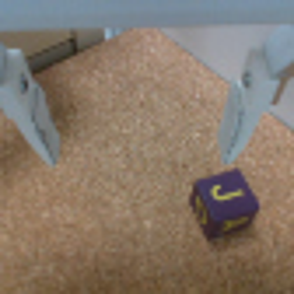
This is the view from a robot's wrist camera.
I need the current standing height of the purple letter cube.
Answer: Its top is 35 mm up.
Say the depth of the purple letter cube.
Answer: Depth: 253 mm.
